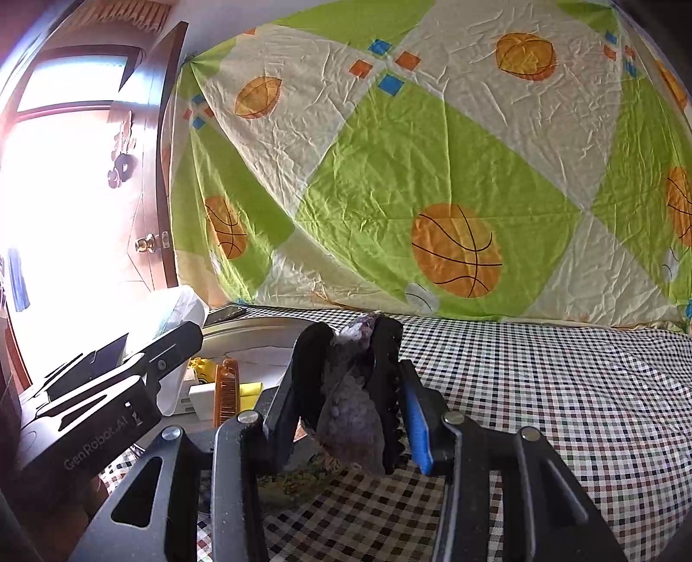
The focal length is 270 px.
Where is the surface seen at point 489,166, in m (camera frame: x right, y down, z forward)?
(0.222, -0.208, 0.340)

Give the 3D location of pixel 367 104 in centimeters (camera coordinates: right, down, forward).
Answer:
(3.2, -34.2, 37.9)

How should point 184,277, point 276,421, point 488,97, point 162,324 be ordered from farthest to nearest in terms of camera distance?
1. point 184,277
2. point 488,97
3. point 162,324
4. point 276,421

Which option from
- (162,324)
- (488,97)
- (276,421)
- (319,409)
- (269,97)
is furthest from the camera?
(269,97)

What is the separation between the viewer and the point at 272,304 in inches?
23.33

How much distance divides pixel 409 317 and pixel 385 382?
1.345ft

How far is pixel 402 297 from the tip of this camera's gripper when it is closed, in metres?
0.378

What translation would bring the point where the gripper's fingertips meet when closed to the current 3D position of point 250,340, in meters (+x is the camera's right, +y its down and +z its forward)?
(-0.146, 0.025, 0.239)

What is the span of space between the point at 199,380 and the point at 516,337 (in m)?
0.457

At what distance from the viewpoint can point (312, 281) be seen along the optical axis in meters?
0.553

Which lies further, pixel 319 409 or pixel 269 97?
pixel 269 97

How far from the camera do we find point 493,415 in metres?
0.221

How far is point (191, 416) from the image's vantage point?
0.235 meters

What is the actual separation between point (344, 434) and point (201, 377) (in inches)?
9.79

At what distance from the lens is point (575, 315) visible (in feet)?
1.144

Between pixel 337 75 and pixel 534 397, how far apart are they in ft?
1.981

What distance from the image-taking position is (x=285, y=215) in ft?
1.752

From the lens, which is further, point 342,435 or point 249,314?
point 249,314

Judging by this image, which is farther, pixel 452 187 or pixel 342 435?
pixel 452 187

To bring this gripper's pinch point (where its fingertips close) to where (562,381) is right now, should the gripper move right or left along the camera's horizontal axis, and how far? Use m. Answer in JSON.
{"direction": "right", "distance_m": 0.265}

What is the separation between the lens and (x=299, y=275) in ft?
1.833

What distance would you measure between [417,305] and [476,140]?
1.035 feet

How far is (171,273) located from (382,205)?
67.9 cm

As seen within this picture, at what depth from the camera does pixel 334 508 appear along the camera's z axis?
147 mm

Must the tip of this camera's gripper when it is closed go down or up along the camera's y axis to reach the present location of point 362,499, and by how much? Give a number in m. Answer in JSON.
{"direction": "down", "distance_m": 0.112}

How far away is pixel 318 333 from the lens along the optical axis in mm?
105

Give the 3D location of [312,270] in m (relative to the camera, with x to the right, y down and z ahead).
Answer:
(-0.077, -0.056, 0.548)
